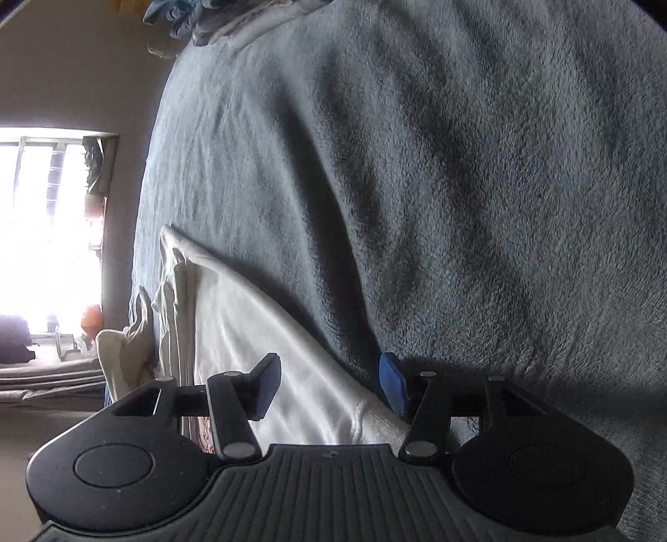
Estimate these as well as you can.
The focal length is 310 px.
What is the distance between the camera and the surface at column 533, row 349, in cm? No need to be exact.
Roughly 10cm.
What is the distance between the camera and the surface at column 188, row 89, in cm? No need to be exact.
Roughly 52cm.
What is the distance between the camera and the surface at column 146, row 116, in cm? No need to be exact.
Roughly 129cm.
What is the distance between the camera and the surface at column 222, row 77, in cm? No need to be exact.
Roughly 36cm.
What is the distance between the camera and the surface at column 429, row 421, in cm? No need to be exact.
Roughly 7cm.
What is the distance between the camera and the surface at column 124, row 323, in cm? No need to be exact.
Roughly 165cm.
